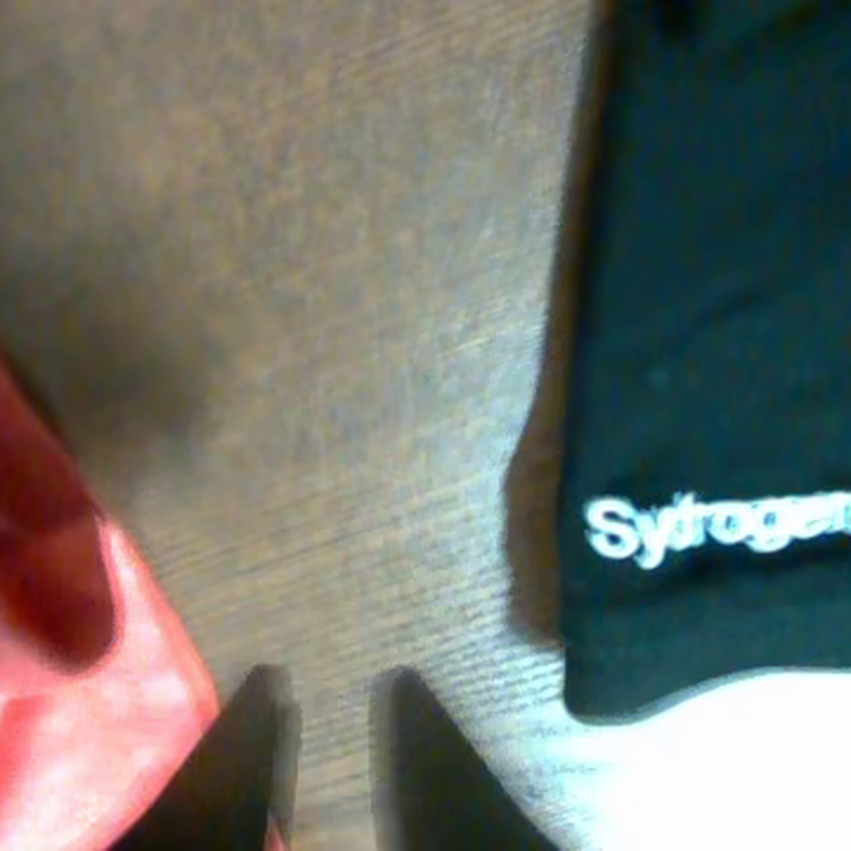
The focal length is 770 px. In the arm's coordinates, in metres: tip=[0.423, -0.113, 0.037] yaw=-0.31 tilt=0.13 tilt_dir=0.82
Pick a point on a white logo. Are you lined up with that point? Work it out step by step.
White logo: pixel (629, 533)
Where the gripper would land: (318, 550)
Gap right in the picture ≈ 0.050 m
Gap up in the picture ≈ 0.008 m
Picture right, in the arm's axes = (cos(yaw), sin(yaw)) = (cos(-0.31), sin(-0.31)) = (0.952, -0.305)
Picture up, in the arm's axes = (-sin(yaw), cos(yaw)) = (0.305, 0.952)
Move = gap right × picture right + gap up × picture up = 0.050 × (0.952, -0.305) + 0.008 × (0.305, 0.952) = (0.050, -0.008) m
New position = tip + move = (0.423, -0.113) + (0.050, -0.008) = (0.473, -0.121) m
Distance to move = √(0.050² + (-0.008)²) = 0.051 m
Lined up (within 0.02 m)? 0.051 ≥ 0.02, so no
